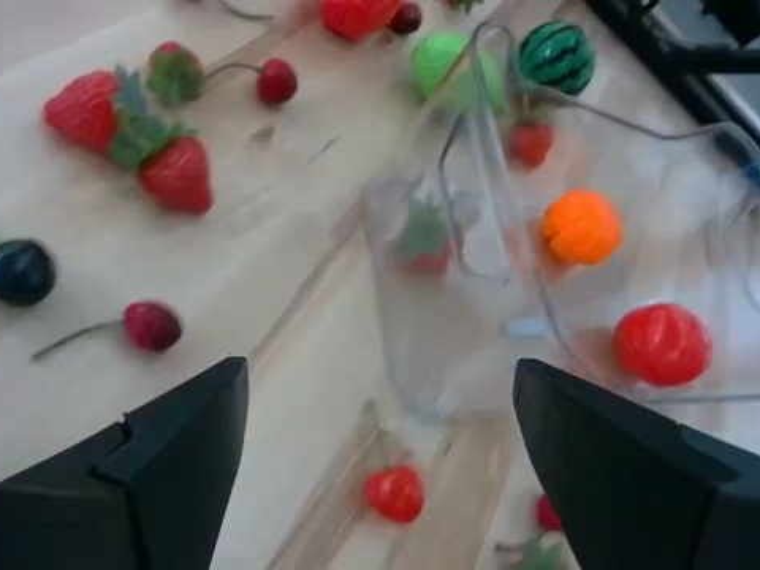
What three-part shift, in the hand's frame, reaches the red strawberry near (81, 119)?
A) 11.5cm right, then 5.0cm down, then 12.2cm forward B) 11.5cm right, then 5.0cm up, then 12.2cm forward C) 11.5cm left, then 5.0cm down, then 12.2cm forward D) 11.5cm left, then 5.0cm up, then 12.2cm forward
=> D)
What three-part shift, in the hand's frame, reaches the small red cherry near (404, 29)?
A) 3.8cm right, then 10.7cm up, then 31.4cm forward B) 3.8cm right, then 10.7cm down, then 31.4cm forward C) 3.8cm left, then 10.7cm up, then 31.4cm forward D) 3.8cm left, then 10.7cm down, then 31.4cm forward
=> A)
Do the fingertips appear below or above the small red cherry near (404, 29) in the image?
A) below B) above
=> A)
